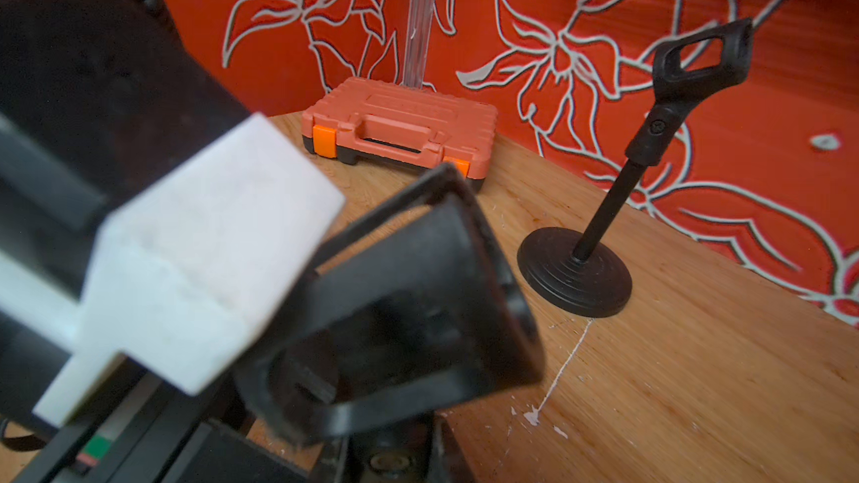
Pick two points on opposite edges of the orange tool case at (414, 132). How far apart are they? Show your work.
Actual size ≈ 26.6 cm
Edge pixels: (305, 110), (491, 148)
Size in pixels = √((491 − 305)² + (148 − 110)²) = 190 px
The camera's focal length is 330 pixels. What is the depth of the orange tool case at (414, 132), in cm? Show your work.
Depth = focal length × actual size / size in pixels = 330 × 26.6 / 190 = 46.2 cm
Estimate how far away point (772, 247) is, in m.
0.403
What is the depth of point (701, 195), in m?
0.441
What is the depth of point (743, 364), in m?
0.302
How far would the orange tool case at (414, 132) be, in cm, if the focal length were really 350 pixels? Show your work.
Depth = focal length × actual size / size in pixels = 350 × 26.6 / 190 = 49.0 cm
